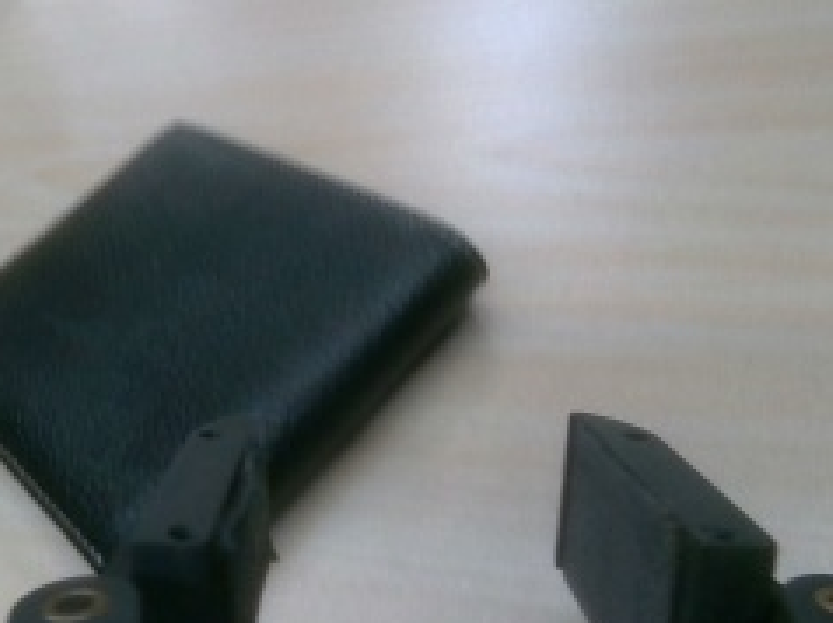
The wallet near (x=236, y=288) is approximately 0.101 meters in width.
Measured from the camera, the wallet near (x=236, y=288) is 0.174 meters away.
